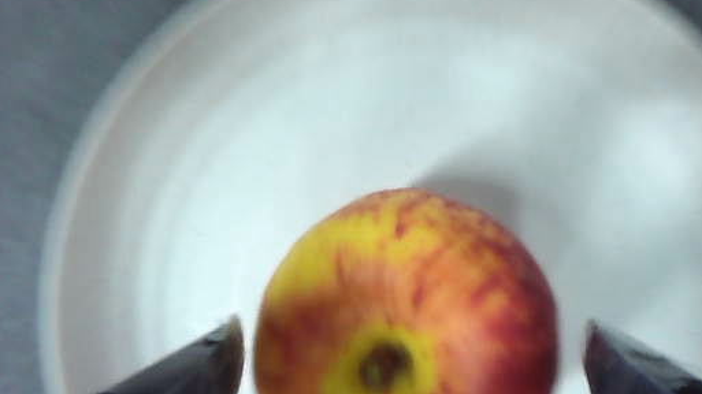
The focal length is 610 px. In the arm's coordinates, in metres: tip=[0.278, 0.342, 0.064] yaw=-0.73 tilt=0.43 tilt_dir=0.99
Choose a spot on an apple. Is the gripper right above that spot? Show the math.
Apple: at (405, 349)
Going straight down, the gripper lands at: (415, 337)
Gap right in the picture ≈ -0.001 m
Gap up in the picture ≈ -0.001 m
Picture right, in the arm's axes = (cos(yaw), sin(yaw)) = (cos(-0.73), sin(-0.73)) = (0.745, -0.667)
Picture up, in the arm's axes = (-sin(yaw), cos(yaw)) = (0.667, 0.745)
Move = gap right * picture right + gap up * picture up = -0.001 * (0.745, -0.667) + (-0.001) * (0.667, 0.745) = (-0.001, 0.000) m
New position = tip + move = (0.278, 0.342) + (-0.001, 0.000) = (0.277, 0.342) m
Length of the move = sqrt((-0.001)^2 + 0.000^2) = 0.001 m
Lined up (within 0.02 m)? 0.001 < 0.02, so yes
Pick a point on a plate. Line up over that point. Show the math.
Plate: at (516, 96)
Going straight down, the gripper lands at: (415, 337)
Gap right in the picture ≈ 0.025 m
Gap up in the picture ≈ 0.063 m
Picture right, in the arm's axes = (cos(yaw), sin(yaw)) = (cos(-0.73), sin(-0.73)) = (0.745, -0.667)
Picture up, in the arm's axes = (-sin(yaw), cos(yaw)) = (0.667, 0.745)
Move = gap right * picture right + gap up * picture up = 0.025 * (0.745, -0.667) + 0.063 * (0.667, 0.745) = (0.061, 0.030) m
New position = tip + move = (0.278, 0.342) + (0.061, 0.030) = (0.339, 0.372) m
Length of the move = sqrt(0.061^2 + 0.030^2) = 0.068 m
Lined up to begin with (within 0.02 m)? 0.068 >= 0.02, so no
